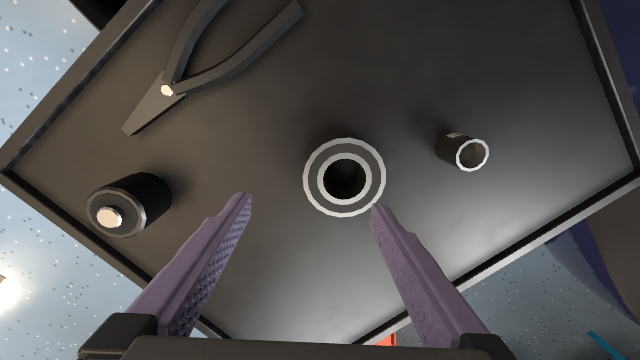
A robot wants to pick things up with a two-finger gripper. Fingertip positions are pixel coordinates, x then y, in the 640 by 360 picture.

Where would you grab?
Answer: [[106, 170], [160, 231]]

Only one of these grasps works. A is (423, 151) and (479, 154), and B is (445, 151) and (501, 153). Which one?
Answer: A

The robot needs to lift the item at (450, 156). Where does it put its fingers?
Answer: [[440, 172], [465, 123]]

